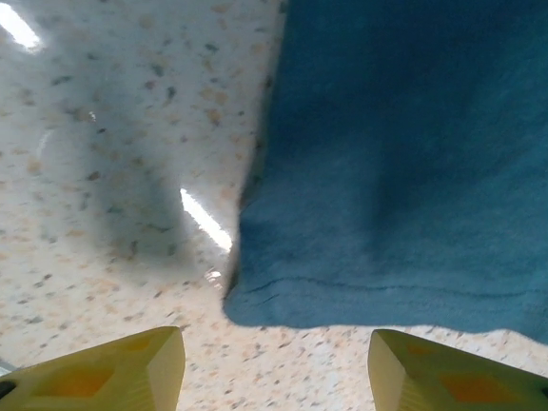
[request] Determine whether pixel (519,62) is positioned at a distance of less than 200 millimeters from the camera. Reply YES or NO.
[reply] YES
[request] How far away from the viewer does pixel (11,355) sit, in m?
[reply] ~0.114 meters
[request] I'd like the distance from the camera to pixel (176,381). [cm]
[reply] ~8.7 centimeters
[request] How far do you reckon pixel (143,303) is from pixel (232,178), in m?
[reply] ~0.050 meters
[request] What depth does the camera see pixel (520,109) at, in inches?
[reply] ~3.5 inches
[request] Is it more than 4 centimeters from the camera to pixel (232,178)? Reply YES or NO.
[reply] YES
